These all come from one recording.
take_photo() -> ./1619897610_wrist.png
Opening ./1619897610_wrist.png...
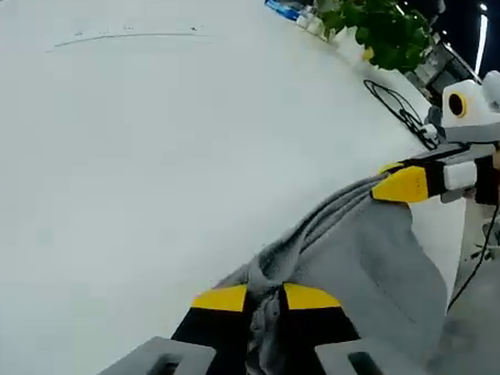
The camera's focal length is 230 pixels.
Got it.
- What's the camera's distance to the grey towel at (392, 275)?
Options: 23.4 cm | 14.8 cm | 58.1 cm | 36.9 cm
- 14.8 cm
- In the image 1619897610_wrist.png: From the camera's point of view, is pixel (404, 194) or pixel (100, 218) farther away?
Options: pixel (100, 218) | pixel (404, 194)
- pixel (404, 194)
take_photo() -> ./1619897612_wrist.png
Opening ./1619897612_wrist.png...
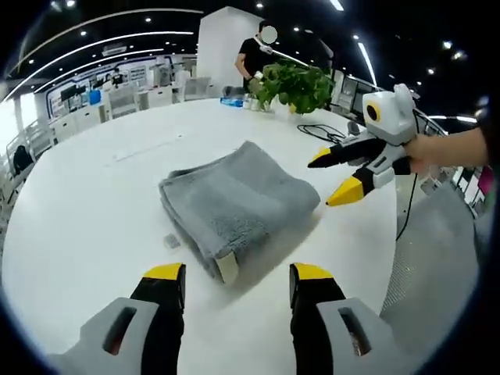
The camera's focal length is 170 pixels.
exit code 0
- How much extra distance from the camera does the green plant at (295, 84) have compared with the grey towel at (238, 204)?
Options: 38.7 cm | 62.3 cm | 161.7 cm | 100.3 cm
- 38.7 cm
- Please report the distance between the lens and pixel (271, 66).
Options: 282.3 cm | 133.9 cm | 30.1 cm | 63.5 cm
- 63.5 cm
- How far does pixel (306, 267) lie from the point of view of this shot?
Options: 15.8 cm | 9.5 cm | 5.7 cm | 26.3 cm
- 9.5 cm
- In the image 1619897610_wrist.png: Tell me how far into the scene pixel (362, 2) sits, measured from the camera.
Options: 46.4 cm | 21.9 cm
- 46.4 cm
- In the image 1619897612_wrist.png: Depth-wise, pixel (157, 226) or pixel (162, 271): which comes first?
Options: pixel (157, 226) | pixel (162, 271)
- pixel (162, 271)
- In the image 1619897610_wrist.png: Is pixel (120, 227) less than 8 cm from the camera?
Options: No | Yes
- No
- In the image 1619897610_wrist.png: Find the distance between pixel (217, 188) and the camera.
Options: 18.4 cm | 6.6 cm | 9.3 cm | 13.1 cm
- 18.4 cm
